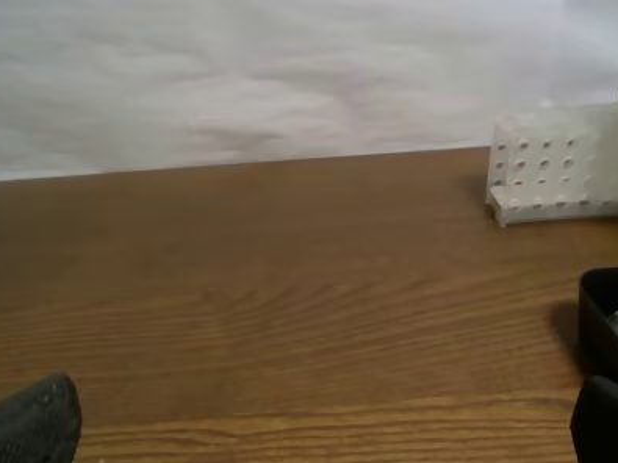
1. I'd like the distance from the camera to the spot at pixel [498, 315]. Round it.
0.37 meters
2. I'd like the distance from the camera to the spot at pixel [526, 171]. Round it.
0.45 meters
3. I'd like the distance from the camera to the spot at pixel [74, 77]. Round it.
0.58 meters
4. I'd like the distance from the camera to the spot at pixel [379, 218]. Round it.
0.50 meters
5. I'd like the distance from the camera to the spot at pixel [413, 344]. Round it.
0.35 meters
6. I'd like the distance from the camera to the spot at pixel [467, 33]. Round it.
0.56 meters
